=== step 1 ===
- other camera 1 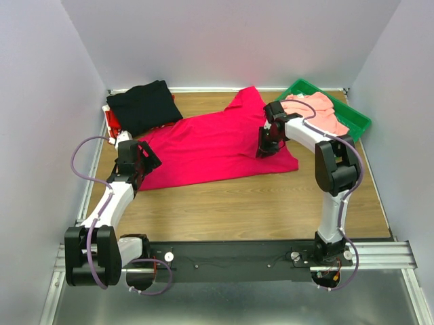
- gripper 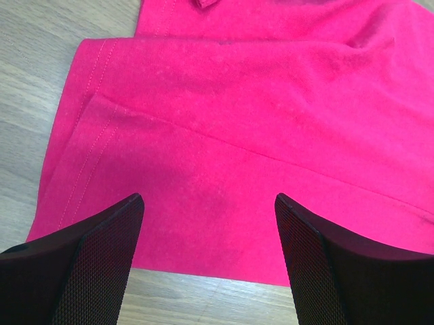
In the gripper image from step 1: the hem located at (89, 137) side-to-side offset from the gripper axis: left: 0.084 m
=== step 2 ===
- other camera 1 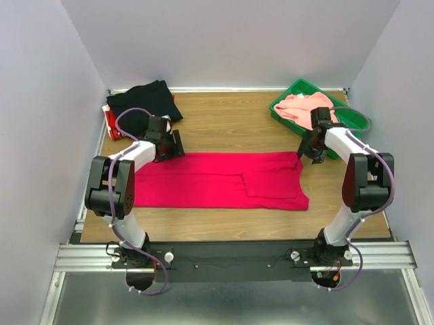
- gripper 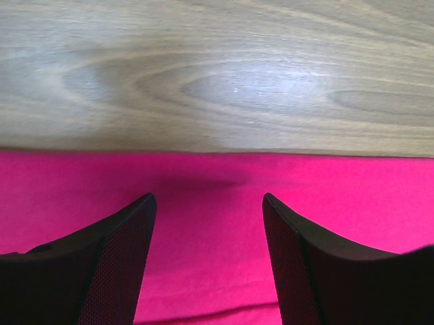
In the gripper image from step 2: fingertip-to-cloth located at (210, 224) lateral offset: right: 0.001 m
